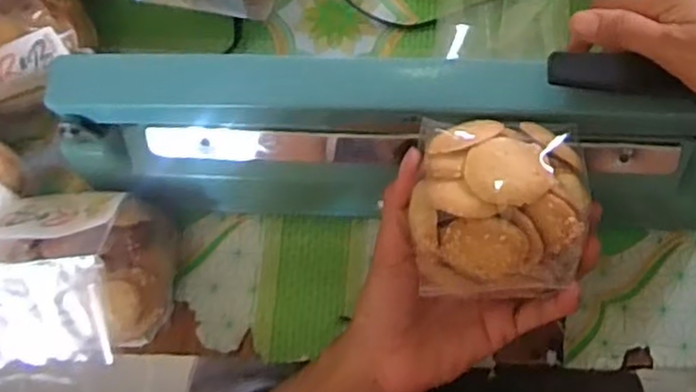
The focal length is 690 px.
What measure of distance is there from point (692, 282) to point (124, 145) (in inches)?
14.23

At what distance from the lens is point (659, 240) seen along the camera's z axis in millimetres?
432

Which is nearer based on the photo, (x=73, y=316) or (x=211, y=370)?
(x=73, y=316)

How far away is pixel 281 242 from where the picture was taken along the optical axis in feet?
1.537

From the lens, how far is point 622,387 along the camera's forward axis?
1.780 feet

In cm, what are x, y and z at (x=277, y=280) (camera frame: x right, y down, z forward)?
(-4.4, 5.4, 46.6)

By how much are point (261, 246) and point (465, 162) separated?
0.631ft

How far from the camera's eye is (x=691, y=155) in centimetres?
36.7

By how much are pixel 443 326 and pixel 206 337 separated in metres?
0.161

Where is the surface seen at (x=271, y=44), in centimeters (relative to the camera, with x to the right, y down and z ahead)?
(-5.3, -11.0, 50.2)

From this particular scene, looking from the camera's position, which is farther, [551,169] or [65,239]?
[65,239]

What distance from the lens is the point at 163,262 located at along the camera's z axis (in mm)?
444

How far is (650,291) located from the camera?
42.9 cm

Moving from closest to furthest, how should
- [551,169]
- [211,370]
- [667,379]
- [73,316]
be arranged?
[551,169]
[73,316]
[211,370]
[667,379]

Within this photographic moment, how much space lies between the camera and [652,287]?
1.405 feet

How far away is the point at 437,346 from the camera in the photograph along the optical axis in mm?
379

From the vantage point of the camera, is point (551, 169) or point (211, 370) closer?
point (551, 169)

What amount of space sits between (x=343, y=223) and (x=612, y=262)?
0.590ft

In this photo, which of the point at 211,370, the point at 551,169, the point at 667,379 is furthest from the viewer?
the point at 667,379

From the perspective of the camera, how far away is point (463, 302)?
38.9 cm

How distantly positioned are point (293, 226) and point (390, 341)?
4.79 inches

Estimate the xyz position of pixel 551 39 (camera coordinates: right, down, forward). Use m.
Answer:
(0.112, -0.086, 0.360)

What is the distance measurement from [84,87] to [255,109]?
91 millimetres
